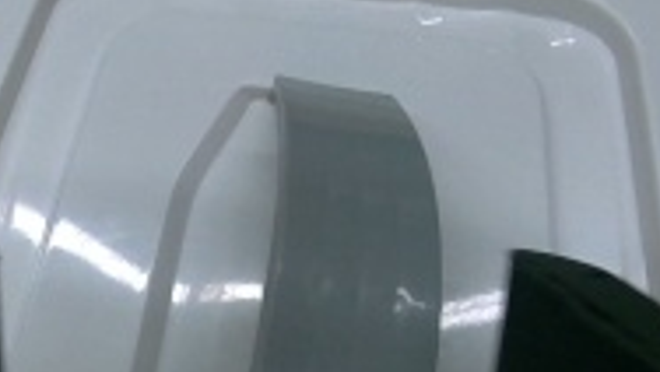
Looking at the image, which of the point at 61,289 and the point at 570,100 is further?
the point at 570,100

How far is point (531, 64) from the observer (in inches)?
7.46

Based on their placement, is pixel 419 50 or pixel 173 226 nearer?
pixel 173 226

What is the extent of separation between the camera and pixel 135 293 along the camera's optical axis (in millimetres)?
152

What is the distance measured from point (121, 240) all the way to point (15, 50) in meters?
0.054

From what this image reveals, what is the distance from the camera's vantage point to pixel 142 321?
0.150 meters

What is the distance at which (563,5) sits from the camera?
195 millimetres

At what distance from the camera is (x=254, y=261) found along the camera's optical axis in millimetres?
159

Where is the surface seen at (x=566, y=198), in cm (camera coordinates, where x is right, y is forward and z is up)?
(4.9, 17.4, -0.3)

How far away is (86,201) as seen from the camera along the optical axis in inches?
6.32

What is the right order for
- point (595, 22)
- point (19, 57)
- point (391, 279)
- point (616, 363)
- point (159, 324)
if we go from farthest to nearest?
1. point (595, 22)
2. point (19, 57)
3. point (159, 324)
4. point (391, 279)
5. point (616, 363)

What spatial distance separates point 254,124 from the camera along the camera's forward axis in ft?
0.573

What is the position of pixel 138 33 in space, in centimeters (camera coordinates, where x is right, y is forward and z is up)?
(-4.6, 18.3, 3.7)

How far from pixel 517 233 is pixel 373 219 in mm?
60

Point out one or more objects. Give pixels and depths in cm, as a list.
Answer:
- grey handle (338, 352): 10.7 cm
- white lid (356, 286): 11.1 cm

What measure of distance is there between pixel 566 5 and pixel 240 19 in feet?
0.250

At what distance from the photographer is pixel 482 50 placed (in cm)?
19.0

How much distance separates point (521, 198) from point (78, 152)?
97 mm
